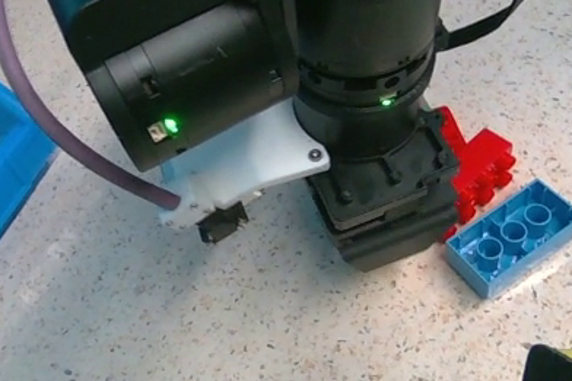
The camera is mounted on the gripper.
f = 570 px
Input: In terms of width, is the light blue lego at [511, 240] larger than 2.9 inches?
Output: No
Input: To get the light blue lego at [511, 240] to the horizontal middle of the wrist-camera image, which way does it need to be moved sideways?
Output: Left
